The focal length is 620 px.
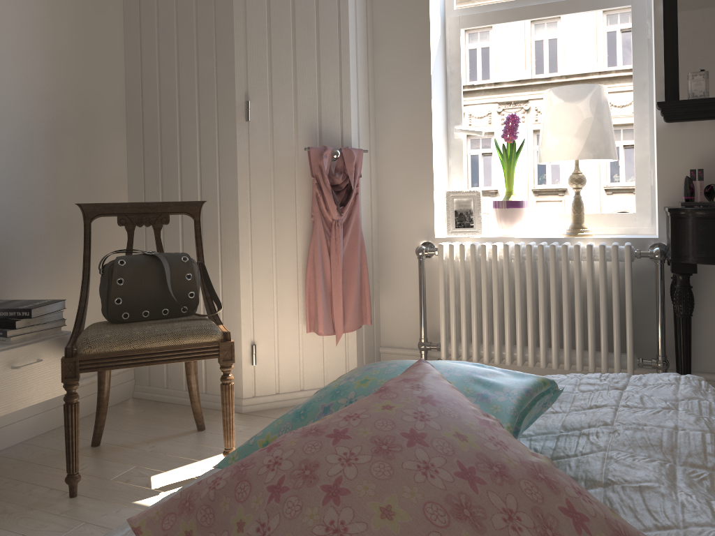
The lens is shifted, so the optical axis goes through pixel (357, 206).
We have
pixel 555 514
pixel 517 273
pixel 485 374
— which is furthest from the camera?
pixel 517 273

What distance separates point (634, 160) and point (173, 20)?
2152 mm

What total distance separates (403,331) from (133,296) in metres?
1.38

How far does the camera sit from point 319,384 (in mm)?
2710

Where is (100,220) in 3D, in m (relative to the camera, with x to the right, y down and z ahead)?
(-1.12, 0.07, 2.69)

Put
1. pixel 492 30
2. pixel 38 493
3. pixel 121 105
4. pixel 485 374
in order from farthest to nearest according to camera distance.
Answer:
1. pixel 492 30
2. pixel 121 105
3. pixel 38 493
4. pixel 485 374

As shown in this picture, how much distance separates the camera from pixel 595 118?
8.48ft

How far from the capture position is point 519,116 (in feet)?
9.37

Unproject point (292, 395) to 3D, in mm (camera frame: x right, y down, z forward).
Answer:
(-281, 817, 2656)

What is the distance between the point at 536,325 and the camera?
265 cm

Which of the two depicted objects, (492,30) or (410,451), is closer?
(410,451)

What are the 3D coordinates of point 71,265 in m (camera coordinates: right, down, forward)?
(-1.18, 0.25, 2.54)

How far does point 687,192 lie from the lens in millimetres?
2366

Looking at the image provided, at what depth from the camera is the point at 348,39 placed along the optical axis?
9.06 feet

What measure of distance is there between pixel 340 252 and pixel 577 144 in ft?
3.60

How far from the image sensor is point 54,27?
249 cm

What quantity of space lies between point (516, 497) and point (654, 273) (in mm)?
2308

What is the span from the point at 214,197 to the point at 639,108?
1921mm

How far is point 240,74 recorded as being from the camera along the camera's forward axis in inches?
102

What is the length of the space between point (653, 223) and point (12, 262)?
8.74ft

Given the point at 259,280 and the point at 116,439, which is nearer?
the point at 116,439

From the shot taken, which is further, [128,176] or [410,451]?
[128,176]

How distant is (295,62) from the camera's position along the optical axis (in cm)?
268
